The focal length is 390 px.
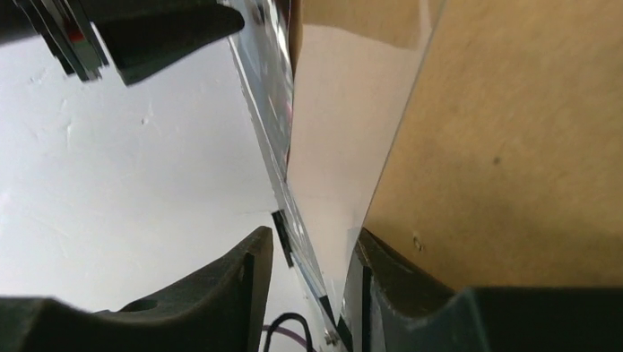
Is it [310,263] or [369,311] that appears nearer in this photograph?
[369,311]

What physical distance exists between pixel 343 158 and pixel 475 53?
0.086 m

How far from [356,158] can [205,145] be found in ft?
1.348

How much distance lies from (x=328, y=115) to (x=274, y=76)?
3.47 inches

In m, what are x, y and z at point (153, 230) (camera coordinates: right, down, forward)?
(-0.210, 0.073, 0.524)

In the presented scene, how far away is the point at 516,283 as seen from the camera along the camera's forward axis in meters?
0.064

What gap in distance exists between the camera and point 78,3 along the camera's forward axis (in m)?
0.164

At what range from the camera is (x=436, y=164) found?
0.256 feet

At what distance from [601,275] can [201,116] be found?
0.490 meters

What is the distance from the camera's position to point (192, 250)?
1.790 ft

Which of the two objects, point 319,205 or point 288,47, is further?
point 319,205

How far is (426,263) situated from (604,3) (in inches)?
2.87

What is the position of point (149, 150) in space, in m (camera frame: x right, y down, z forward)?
(-0.202, -0.031, 0.495)

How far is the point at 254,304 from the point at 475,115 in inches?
3.42

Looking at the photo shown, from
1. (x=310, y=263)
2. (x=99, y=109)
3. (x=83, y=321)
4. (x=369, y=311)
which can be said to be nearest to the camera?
(x=83, y=321)

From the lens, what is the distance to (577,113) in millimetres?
43

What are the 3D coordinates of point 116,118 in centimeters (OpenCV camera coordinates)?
(-23.3, -6.8, 47.6)

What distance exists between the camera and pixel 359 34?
0.311 feet

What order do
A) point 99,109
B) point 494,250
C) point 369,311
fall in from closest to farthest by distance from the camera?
point 494,250
point 369,311
point 99,109

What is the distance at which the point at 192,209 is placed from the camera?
52.9cm

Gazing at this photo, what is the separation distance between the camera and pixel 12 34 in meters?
0.189

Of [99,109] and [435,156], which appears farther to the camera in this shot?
[99,109]

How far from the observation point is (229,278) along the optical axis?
9.2cm
